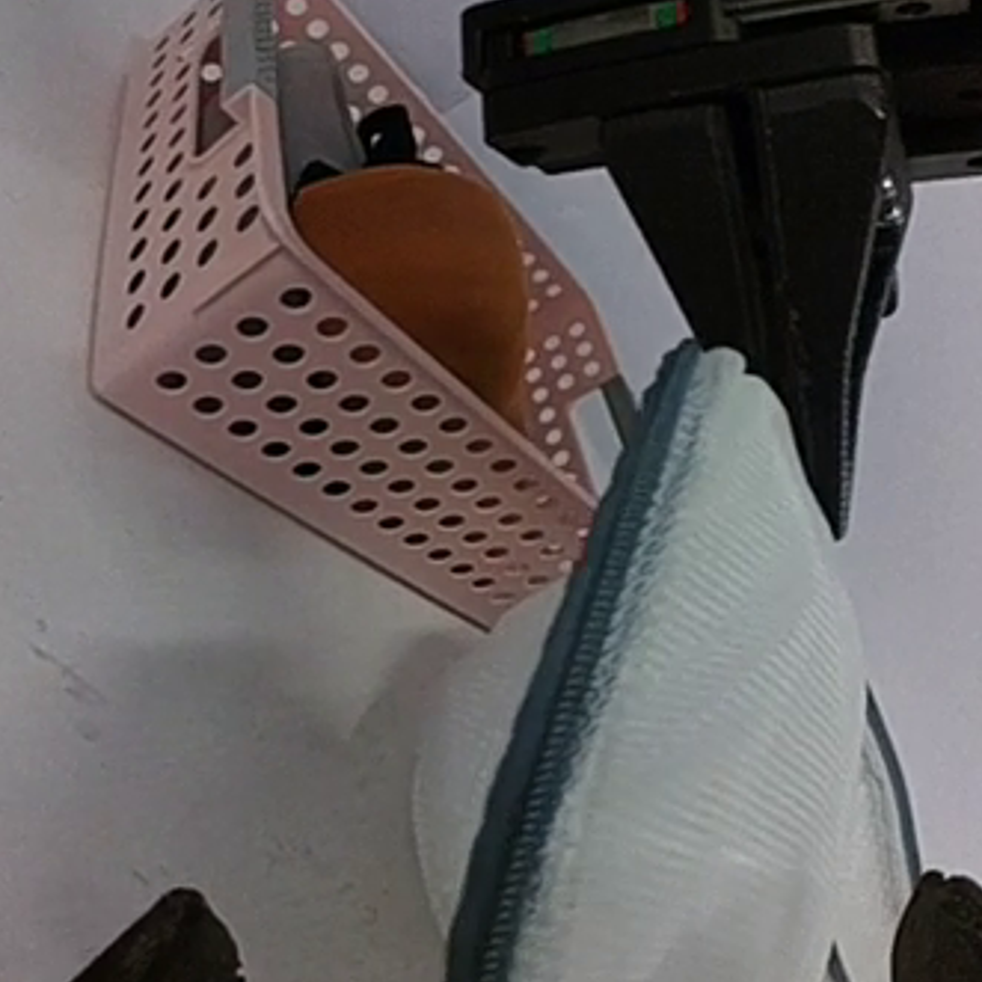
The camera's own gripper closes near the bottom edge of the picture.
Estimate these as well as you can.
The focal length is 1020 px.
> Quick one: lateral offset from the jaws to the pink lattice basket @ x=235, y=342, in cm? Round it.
About 9 cm left.
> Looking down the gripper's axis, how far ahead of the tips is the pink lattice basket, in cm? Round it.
18 cm more.
